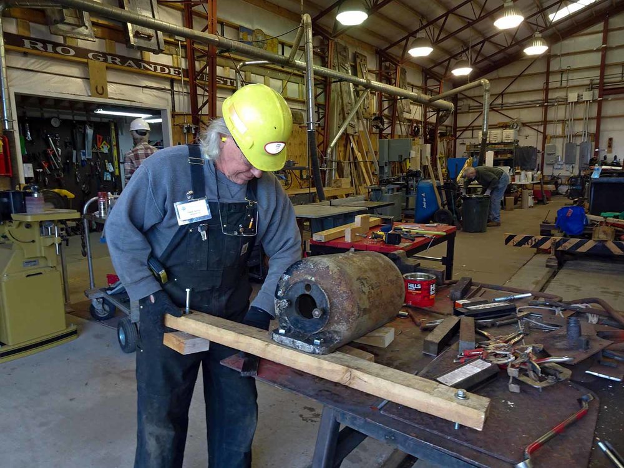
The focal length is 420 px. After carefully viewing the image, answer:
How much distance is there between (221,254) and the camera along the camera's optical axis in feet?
4.75

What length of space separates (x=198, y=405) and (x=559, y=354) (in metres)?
1.86

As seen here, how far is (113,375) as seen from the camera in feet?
8.77

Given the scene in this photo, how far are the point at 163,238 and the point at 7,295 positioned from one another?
214 cm

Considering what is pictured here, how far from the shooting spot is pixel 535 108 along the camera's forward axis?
1541 cm

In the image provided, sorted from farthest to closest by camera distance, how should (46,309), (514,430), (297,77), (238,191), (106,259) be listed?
(297,77), (106,259), (46,309), (238,191), (514,430)

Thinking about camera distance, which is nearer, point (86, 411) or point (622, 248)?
point (86, 411)

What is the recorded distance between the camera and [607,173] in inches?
224

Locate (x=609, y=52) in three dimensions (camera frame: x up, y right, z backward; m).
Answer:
(5.90, 9.68, -13.73)

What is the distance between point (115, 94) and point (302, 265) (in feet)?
19.8

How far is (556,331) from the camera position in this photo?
141 centimetres

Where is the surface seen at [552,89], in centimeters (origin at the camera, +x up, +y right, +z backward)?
(512, 852, -1494)

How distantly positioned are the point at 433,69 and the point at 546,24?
140 inches

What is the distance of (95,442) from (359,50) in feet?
35.9

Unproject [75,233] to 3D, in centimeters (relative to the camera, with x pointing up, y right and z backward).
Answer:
(2, -407, -725)

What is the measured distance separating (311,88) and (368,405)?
5.19 m

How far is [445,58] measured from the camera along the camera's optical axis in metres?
14.2

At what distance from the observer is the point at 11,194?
287cm

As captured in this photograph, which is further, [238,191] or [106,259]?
[106,259]

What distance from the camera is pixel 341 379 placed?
1026mm

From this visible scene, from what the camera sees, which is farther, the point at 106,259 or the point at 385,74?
the point at 385,74

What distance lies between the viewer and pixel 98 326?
11.4 ft

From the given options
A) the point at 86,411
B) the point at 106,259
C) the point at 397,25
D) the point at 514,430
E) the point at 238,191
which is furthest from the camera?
the point at 397,25
